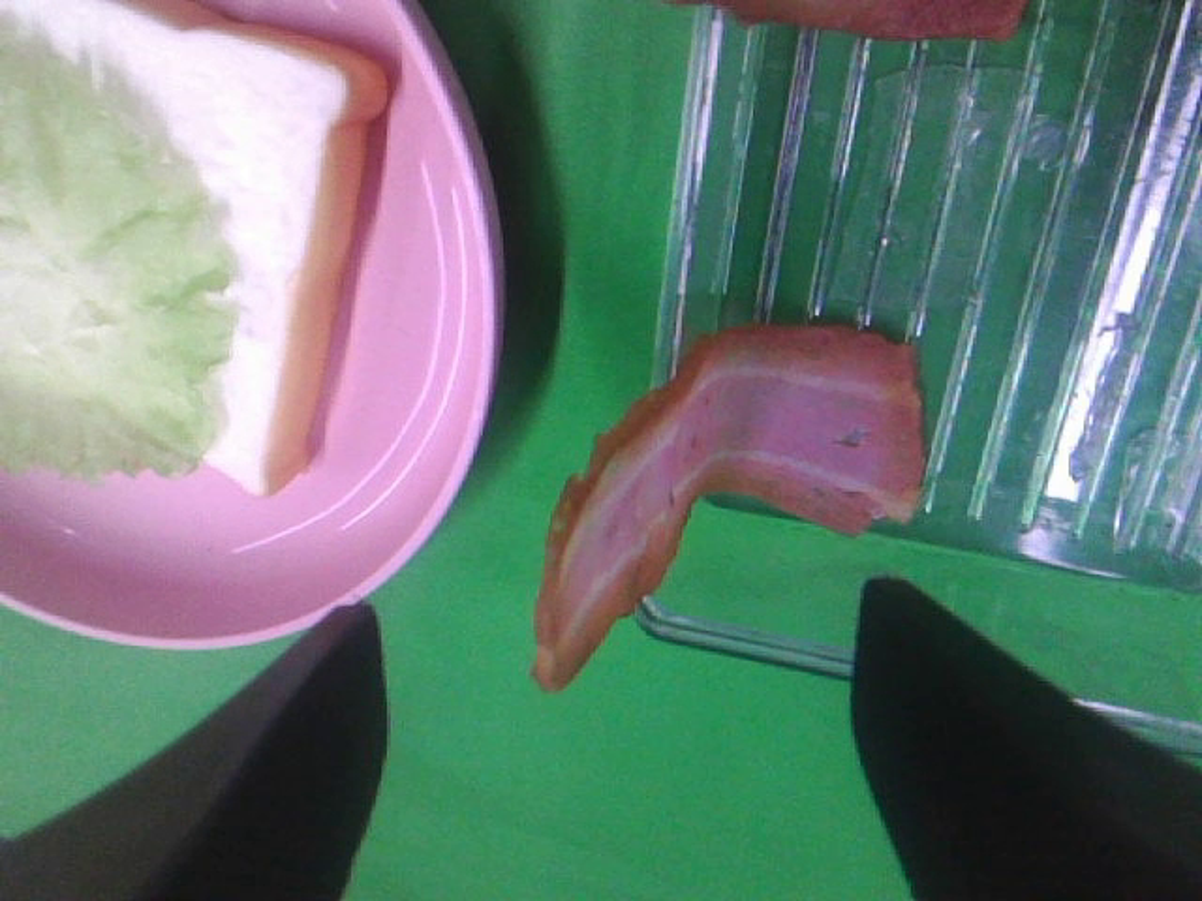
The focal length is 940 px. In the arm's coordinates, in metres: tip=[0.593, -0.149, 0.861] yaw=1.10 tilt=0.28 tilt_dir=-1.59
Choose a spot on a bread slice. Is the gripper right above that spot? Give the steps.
Bread slice: at (269, 107)
Where the gripper would land: (669, 453)
Error right in the picture ≈ -0.093 m
Error up in the picture ≈ 0.048 m
Picture right, in the arm's axes = (cos(yaw), sin(yaw)) = (cos(1.10), sin(1.10)) = (0.454, 0.891)
Picture up, in the arm's axes = (-sin(yaw), cos(yaw)) = (-0.891, 0.454)
Move = error right * picture right + error up * picture up = -0.093 * (0.454, 0.891) + 0.048 * (-0.891, 0.454) = (-0.085, -0.061) m
Goal = tip + move = (0.593, -0.149) + (-0.085, -0.061) = (0.508, -0.210) m
Length of the move = sqrt((-0.085)^2 + (-0.061)^2) = 0.105 m
Lined up (within 0.02 m)? 0.105 >= 0.02, so no
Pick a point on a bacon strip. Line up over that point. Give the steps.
Bacon strip: at (799, 417)
Where the gripper would land: (669, 453)
Error right in the picture ≈ 0.023 m
Error up in the picture ≈ -0.016 m (measured in the arm's xy plane; from this camera angle, the point appears above the landing spot)
Picture right, in the arm's axes = (cos(yaw), sin(yaw)) = (cos(1.10), sin(1.10)) = (0.454, 0.891)
Picture up, in the arm's axes = (-sin(yaw), cos(yaw)) = (-0.891, 0.454)
Move = error right * picture right + error up * picture up = 0.023 * (0.454, 0.891) + (-0.016) * (-0.891, 0.454) = (0.025, 0.013) m
Goal = tip + move = (0.593, -0.149) + (0.025, 0.013) = (0.618, -0.136) m
Length of the move = sqrt(0.025^2 + 0.013^2) = 0.028 m
Lined up before the move (within 0.02 m)? 0.028 >= 0.02, so no
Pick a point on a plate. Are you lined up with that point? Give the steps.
Plate: at (153, 562)
Where the gripper would land: (669, 453)
Error right in the picture ≈ -0.146 m
Error up in the picture ≈ -0.075 m
Picture right, in the arm's axes = (cos(yaw), sin(yaw)) = (cos(1.10), sin(1.10)) = (0.454, 0.891)
Picture up, in the arm's axes = (-sin(yaw), cos(yaw)) = (-0.891, 0.454)
Move = error right * picture right + error up * picture up = -0.146 * (0.454, 0.891) + (-0.075) * (-0.891, 0.454) = (0.001, -0.164) m
Goal = tip + move = (0.593, -0.149) + (0.001, -0.164) = (0.594, -0.313) m
Length of the move = sqrt(0.001^2 + (-0.164)^2) = 0.164 m
Lined up (within 0.02 m)? 0.164 >= 0.02, so no
